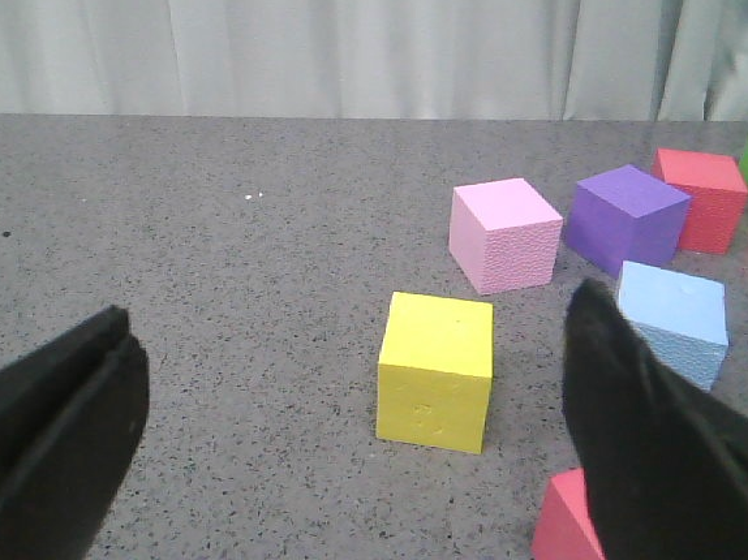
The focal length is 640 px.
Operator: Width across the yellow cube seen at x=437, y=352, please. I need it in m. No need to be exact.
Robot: roughly 0.06 meters
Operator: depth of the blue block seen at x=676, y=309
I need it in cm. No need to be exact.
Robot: roughly 38 centimeters
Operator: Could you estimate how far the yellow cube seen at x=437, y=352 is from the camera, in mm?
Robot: roughly 344 millimeters
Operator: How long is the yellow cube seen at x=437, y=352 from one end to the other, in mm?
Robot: roughly 83 millimeters
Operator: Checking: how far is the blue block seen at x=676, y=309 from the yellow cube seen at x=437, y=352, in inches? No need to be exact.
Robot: roughly 6 inches
